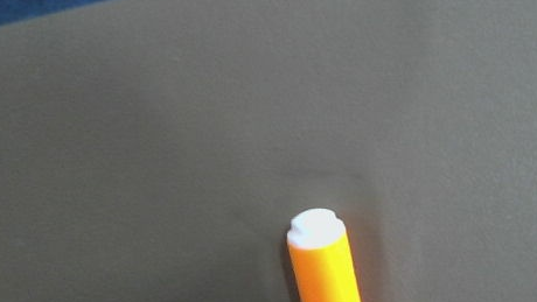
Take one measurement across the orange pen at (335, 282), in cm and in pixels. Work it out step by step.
True size ≈ 1.5 cm
Edges: (299, 290), (355, 278)
Apparent size = sqrt((355 - 299)^2 + (290 - 278)^2) = 57 px
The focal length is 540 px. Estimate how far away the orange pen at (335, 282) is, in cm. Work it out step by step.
Distance from the camera = focal length * true size / apparent size = 540 * 1.5 / 57 = 14.2 cm
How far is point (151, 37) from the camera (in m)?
0.147
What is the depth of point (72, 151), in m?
0.150
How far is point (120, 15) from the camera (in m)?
0.147
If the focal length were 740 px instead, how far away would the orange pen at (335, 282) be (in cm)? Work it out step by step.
Distance from the camera = focal length * true size / apparent size = 740 * 1.5 / 57 = 19.5 cm
